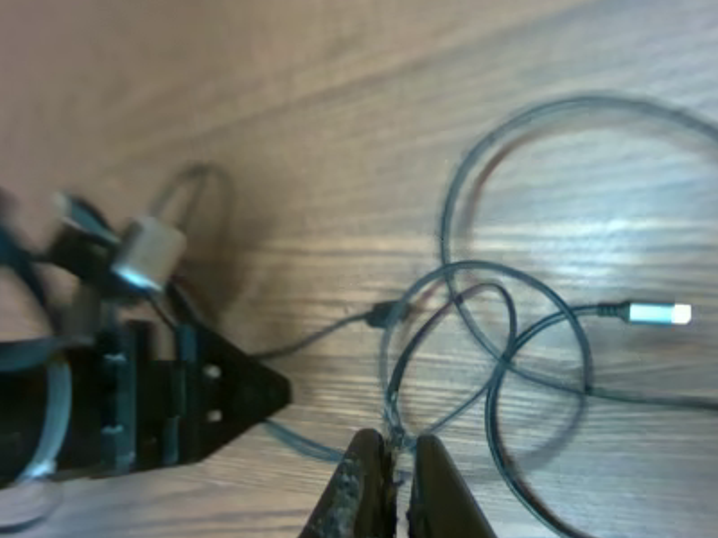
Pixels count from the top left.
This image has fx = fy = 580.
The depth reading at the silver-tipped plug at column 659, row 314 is 28.1 centimetres.
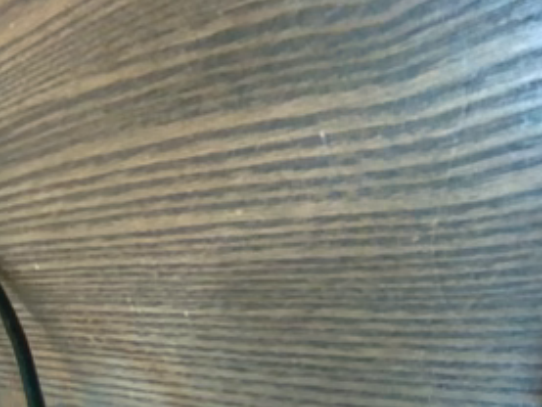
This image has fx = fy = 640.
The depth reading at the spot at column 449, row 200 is 11.3 centimetres.
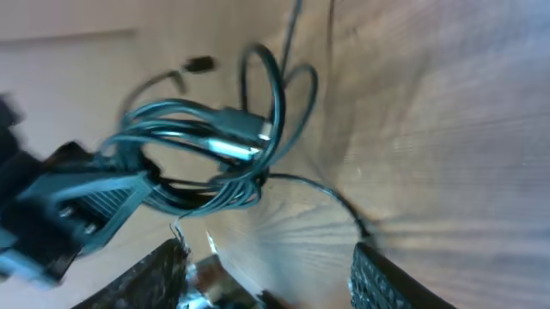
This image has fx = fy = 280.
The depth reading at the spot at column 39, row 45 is 70.1 centimetres.
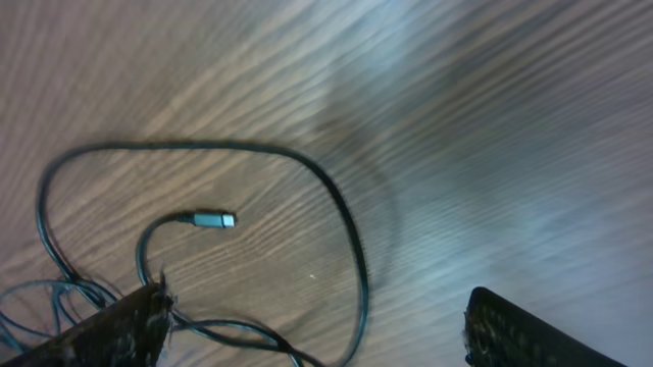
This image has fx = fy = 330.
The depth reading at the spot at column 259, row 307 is 24.9 centimetres.
